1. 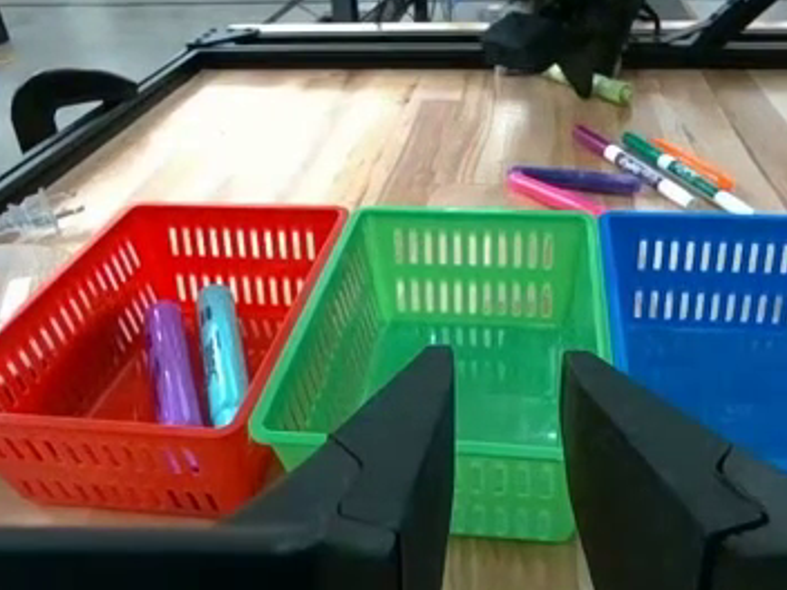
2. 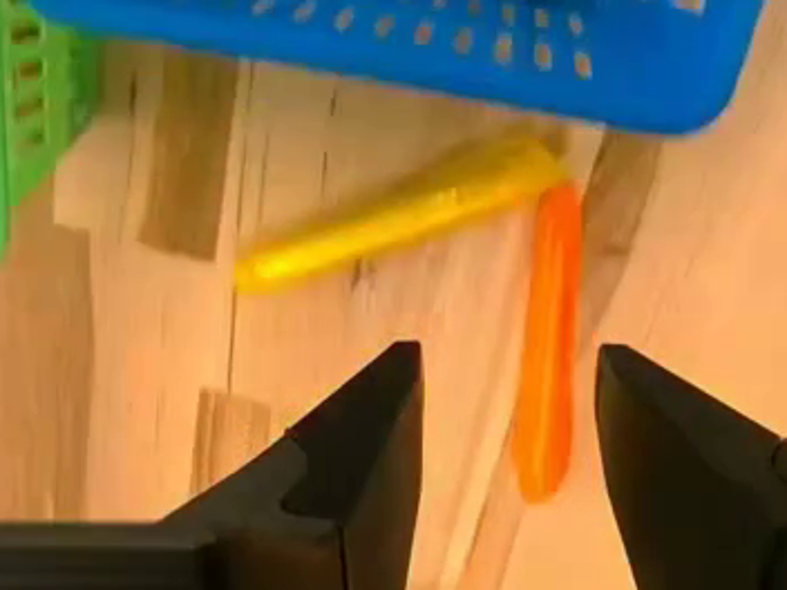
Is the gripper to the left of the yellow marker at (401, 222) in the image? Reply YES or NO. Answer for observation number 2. NO
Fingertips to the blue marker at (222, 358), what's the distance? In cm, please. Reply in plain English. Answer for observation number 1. The fingertips are 22.5 cm from the blue marker at (222, 358).
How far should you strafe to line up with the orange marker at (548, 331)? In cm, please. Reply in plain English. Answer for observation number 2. Roughly 1.4 cm right.
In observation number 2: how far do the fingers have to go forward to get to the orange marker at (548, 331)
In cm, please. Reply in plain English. 7.3 cm.
